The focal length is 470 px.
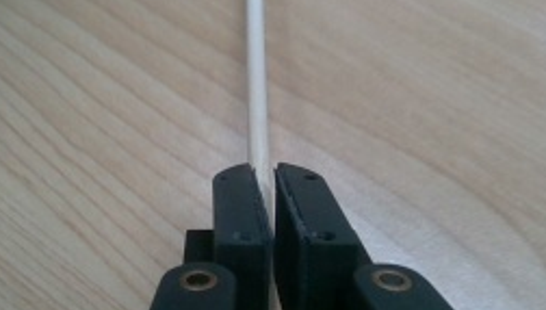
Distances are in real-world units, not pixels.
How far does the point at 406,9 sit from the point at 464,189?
0.217 feet

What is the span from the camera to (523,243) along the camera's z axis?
0.13 m

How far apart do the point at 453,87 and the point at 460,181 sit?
0.102ft

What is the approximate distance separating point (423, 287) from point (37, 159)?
125 mm

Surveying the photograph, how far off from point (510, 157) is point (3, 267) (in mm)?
150

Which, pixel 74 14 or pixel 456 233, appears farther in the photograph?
pixel 74 14

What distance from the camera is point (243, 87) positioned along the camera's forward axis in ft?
0.51

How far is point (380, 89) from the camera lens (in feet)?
0.50

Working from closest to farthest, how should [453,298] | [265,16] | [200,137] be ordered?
1. [453,298]
2. [200,137]
3. [265,16]

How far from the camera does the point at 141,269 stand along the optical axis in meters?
0.13

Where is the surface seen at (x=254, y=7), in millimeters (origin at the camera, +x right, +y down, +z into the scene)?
(-7, -51, 165)

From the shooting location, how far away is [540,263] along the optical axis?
127mm

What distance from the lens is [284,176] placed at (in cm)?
9.8

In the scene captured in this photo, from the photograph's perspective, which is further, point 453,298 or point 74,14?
point 74,14

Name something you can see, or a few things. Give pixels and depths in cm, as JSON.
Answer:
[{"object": "wooden stick", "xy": [254, 37], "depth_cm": 15.9}]

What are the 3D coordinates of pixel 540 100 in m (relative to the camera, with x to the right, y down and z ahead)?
(0.078, -0.016, 0.148)

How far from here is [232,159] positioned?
14.3cm

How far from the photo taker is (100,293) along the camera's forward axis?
126mm
